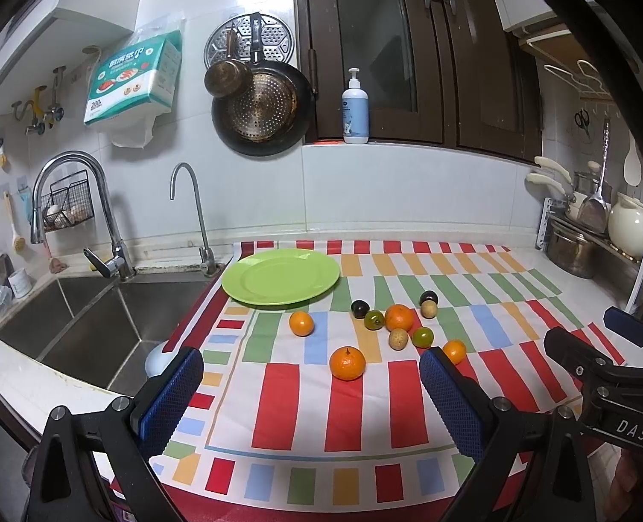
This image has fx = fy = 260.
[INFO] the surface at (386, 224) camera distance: 0.626 meters.
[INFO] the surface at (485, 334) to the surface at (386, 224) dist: 0.370 meters.
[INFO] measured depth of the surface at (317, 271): 0.504 meters.
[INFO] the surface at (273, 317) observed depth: 0.389 meters.
